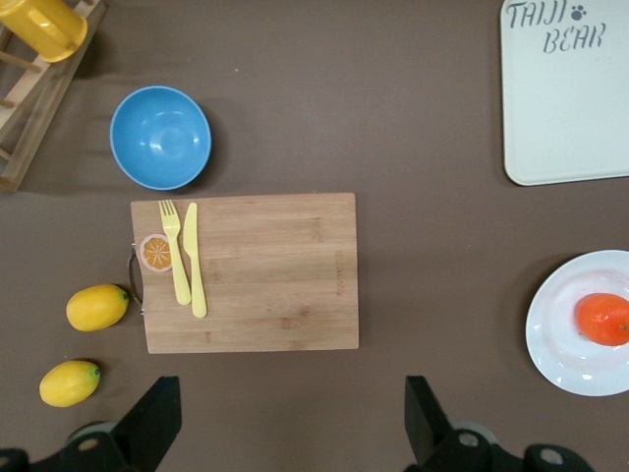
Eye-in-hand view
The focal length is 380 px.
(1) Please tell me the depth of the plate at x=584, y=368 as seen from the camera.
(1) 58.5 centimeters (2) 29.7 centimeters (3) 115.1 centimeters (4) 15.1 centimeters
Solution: (1)
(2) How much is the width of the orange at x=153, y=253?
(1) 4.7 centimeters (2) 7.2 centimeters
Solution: (1)
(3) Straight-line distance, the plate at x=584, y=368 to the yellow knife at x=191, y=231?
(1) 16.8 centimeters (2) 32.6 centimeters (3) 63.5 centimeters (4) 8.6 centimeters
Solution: (3)
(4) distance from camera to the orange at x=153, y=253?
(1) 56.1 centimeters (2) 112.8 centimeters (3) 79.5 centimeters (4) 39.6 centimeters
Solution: (1)
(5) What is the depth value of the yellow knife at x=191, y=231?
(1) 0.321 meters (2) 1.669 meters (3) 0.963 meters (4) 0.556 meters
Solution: (4)
